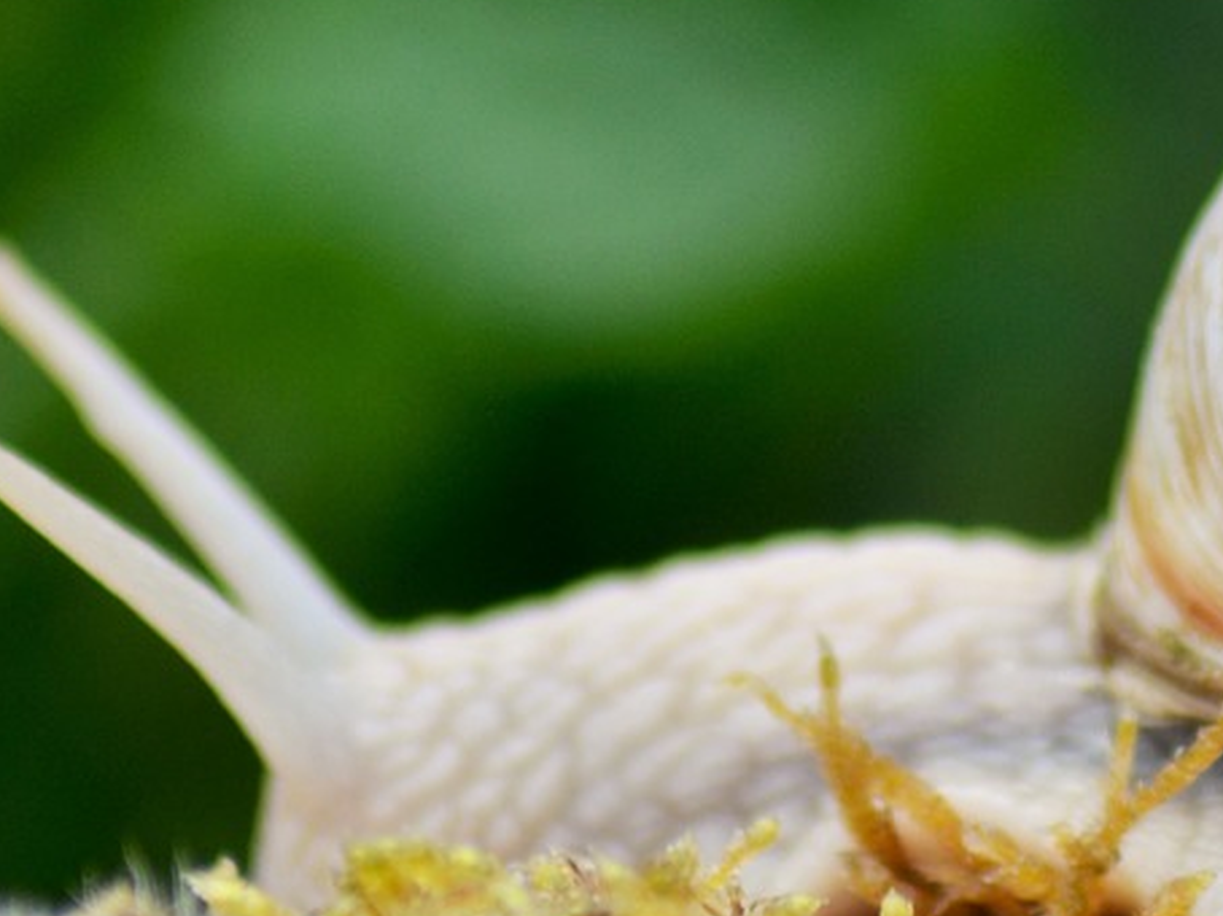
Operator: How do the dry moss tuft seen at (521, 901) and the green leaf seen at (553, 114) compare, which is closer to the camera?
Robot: dry moss tuft
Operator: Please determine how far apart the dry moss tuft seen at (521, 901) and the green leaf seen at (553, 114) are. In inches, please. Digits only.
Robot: 3.7
